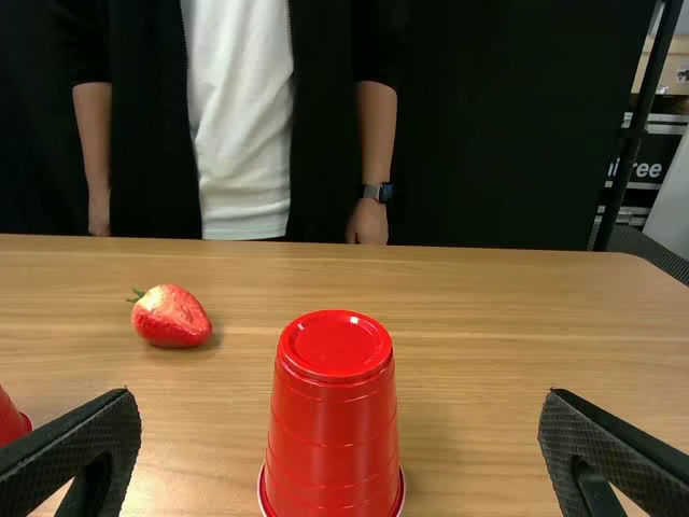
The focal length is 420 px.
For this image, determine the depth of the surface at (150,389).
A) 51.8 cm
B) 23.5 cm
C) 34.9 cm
C
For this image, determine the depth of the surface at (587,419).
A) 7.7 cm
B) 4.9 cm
A
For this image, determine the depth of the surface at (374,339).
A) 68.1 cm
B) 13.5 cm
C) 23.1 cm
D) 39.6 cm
C
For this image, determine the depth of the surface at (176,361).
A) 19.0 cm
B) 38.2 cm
B
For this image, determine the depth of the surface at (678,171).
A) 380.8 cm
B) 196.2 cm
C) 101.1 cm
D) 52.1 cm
B
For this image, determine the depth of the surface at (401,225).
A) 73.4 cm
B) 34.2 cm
A
